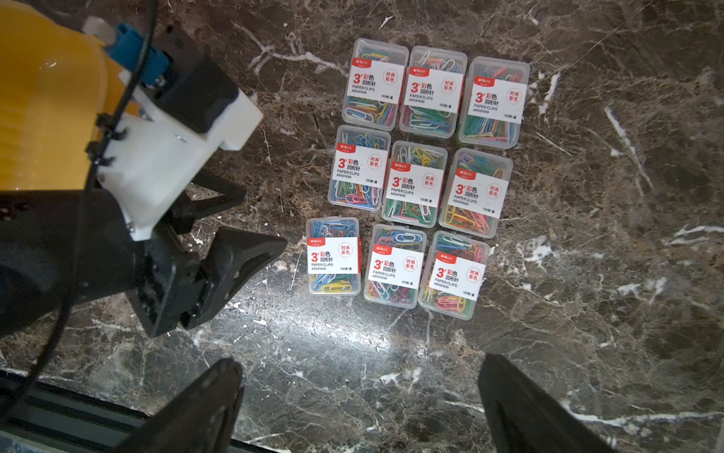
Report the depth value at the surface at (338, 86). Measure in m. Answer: Somewhere near 0.258 metres.
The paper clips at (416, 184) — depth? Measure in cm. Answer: Somewhere near 23.2 centimetres.
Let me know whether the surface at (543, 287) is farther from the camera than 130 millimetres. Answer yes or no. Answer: yes
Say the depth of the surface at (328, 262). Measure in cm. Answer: About 24.0 centimetres.
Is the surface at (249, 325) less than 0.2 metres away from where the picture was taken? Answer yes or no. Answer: no
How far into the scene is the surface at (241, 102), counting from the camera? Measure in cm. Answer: It's 13.4 centimetres away.
